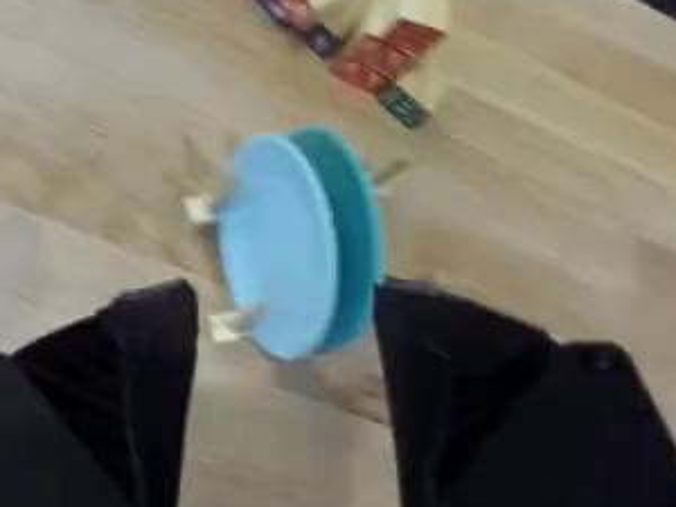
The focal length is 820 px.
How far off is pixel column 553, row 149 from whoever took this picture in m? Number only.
0.577
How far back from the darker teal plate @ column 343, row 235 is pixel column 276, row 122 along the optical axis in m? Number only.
0.108
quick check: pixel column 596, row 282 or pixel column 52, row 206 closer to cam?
pixel column 52, row 206
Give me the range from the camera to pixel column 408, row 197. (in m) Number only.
0.528
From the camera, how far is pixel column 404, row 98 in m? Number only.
0.512
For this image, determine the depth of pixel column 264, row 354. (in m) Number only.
0.474
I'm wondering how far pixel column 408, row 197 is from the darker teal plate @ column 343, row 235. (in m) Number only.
0.141
